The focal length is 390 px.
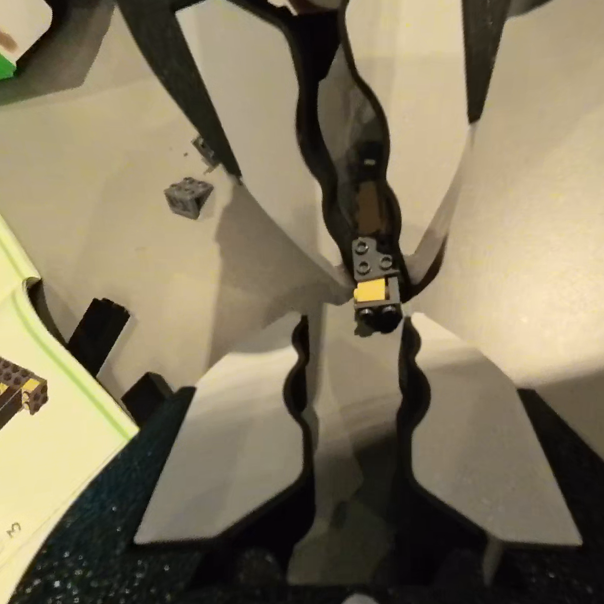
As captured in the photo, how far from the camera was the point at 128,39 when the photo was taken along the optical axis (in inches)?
10.65

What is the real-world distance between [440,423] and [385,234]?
8.1 cm

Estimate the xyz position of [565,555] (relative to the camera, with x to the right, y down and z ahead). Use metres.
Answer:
(0.041, 0.039, 0.052)

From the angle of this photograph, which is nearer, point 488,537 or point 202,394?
point 488,537

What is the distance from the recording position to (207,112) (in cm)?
12.3

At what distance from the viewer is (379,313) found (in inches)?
5.37

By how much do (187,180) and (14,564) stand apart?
180 mm

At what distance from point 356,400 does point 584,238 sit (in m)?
0.100

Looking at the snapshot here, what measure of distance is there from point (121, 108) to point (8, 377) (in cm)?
15.6

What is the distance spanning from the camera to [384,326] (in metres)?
0.142

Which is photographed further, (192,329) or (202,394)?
(192,329)

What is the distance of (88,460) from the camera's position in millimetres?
171

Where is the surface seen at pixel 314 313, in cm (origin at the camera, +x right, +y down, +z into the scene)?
(0.6, 0.6, 16.1)

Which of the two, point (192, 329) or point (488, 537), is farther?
point (192, 329)

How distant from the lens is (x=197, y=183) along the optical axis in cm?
20.1

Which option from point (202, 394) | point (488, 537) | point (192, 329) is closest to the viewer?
point (488, 537)

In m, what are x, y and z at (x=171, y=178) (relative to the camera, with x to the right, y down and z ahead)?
(-0.062, -0.059, 0.217)

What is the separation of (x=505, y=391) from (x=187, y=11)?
0.120m

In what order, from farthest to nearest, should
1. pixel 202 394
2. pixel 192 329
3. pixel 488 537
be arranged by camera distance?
1. pixel 192 329
2. pixel 202 394
3. pixel 488 537

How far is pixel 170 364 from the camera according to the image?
7.00 inches

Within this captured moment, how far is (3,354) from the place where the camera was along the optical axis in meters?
0.191

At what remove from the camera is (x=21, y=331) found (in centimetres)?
19.1

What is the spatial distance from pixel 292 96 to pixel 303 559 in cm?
14.4
